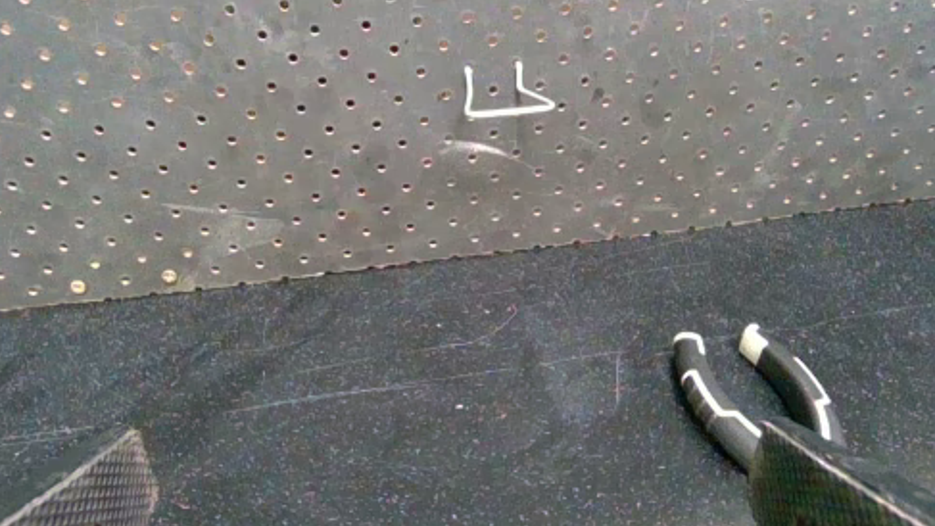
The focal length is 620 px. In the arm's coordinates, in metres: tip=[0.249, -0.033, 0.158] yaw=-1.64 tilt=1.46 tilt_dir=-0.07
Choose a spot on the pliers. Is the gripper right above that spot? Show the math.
Pliers: pixel (786, 371)
Going straight down, the gripper lands: below the picture
Offset right in the picture ≈ 0.159 m
Offset up in the picture ≈ 0.154 m
Picture right, in the arm's axes = (cos(yaw), sin(yaw)) = (cos(-1.64), sin(-1.64)) = (-0.069, -0.998)
Picture up, in the arm's axes = (-sin(yaw), cos(yaw)) = (0.998, -0.069)
Move = offset right · picture right + offset up · picture up = 0.159 · (-0.069, -0.998) + 0.154 · (0.998, -0.069) = (0.143, -0.169) m
New position = tip + move = (0.249, -0.033) + (0.143, -0.169) = (0.392, -0.202) m
Distance to move = √(0.143² + (-0.169)²) = 0.221 m
Lined up (within 0.02 m)? 0.221 ≥ 0.02, so no
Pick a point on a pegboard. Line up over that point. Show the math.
Pegboard: pixel (150, 64)
Going straight down, the gripper lands: below the picture
Offset right in the picture ≈ -0.151 m
Offset up in the picture ≈ 0.243 m
Picture right, in the arm's axes = (cos(yaw), sin(yaw)) = (cos(-1.64), sin(-1.64)) = (-0.069, -0.998)
Picture up, in the arm's axes = (-sin(yaw), cos(yaw)) = (0.998, -0.069)
Move = offset right · picture right + offset up · picture up = -0.151 · (-0.069, -0.998) + 0.243 · (0.998, -0.069) = (0.253, 0.134) m
New position = tip + move = (0.249, -0.033) + (0.253, 0.134) = (0.502, 0.101) m
Distance to move = √(0.253² + 0.134²) = 0.286 m
Lined up already (within 0.02 m)? 0.286 ≥ 0.02, so no
